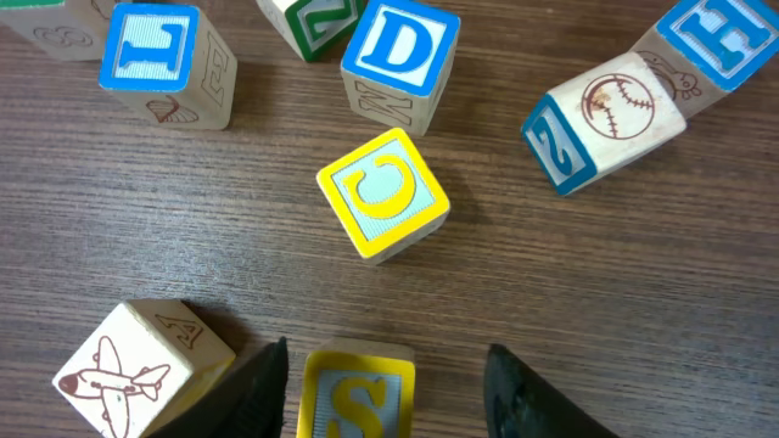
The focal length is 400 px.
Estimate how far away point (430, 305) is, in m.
0.14
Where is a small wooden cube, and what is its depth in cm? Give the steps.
Location: (380, 186)
Edge pixels: (341, 221), (429, 170)
Apparent size = sqrt((429 - 341)^2 + (221 - 170)^2) = 102 px
True size ≈ 2.9 cm
Depth = focal length * true size / apparent size = 400 * 2.9 / 102 = 11.4 cm
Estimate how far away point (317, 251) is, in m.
0.14
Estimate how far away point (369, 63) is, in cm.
12.0
